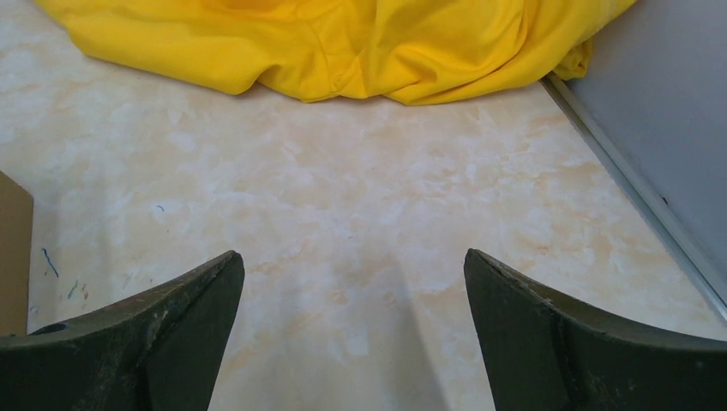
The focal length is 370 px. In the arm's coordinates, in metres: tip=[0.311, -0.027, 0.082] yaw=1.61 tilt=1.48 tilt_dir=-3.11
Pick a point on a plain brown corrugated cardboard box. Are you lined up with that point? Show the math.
Plain brown corrugated cardboard box: at (16, 200)
Spot straight below the gripper: (353, 316)
Gap right in the picture ≈ -0.203 m
Gap up in the picture ≈ 0.062 m
Picture right, in the arm's axes = (cos(yaw), sin(yaw)) = (cos(1.61), sin(1.61)) = (-0.039, 0.999)
Picture up, in the arm's axes = (-sin(yaw), cos(yaw)) = (-0.999, -0.039)
Move = gap right · picture right + gap up · picture up = -0.203 · (-0.039, 0.999) + 0.062 · (-0.999, -0.039) = (-0.054, -0.205) m
Goal = tip + move = (0.311, -0.027) + (-0.054, -0.205) = (0.257, -0.232) m
Length of the move = √((-0.054)² + (-0.205)²) = 0.212 m
Lined up (within 0.02 m)? 0.212 ≥ 0.02, so no
